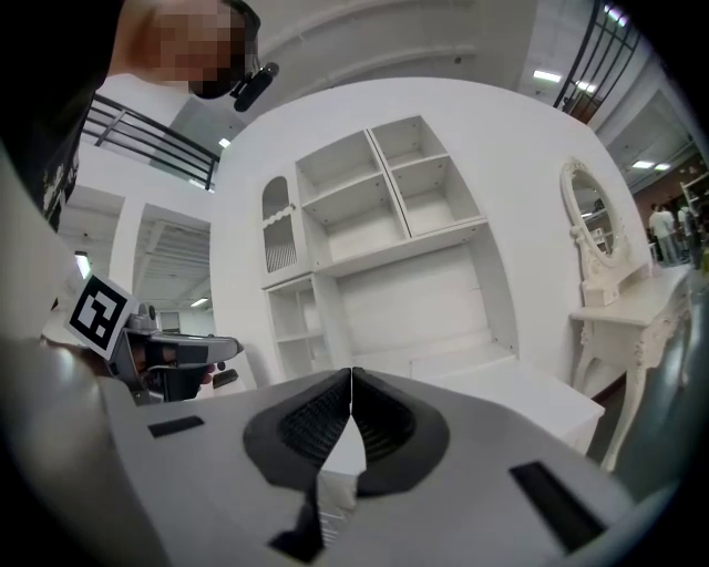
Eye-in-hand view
pixel (315, 382) depth ... 0.087 m.
estimated depth of pixel (392, 275) ... 0.807 m.
pixel (455, 274) depth ... 0.707 m.
